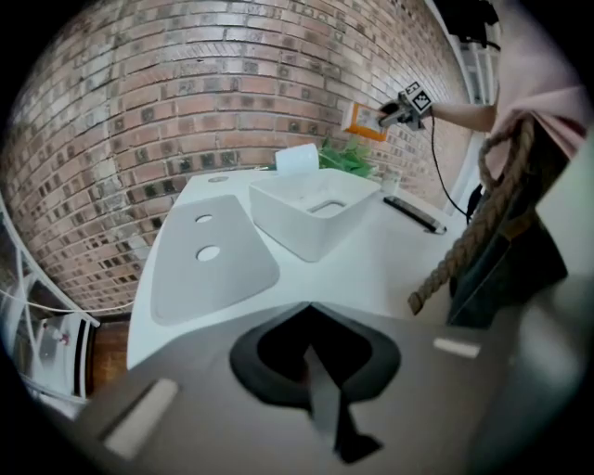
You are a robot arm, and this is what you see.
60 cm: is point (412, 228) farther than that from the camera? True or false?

false

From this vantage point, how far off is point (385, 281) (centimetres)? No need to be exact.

14 cm

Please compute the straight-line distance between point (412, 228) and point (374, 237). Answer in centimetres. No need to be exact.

12 cm

